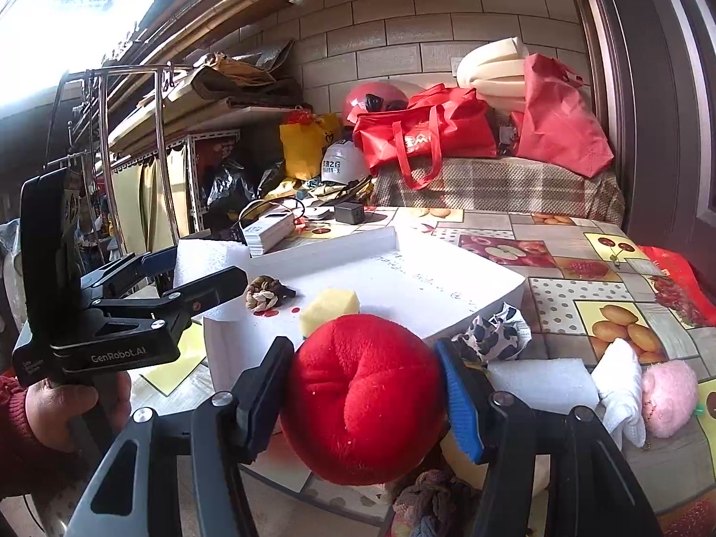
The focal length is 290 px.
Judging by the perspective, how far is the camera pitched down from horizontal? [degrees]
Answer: Around 26°.
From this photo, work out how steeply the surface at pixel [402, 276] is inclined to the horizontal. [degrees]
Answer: Around 0°.
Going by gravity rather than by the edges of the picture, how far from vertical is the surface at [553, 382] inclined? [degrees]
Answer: Around 83°.
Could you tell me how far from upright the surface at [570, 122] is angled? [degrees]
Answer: Around 28°.
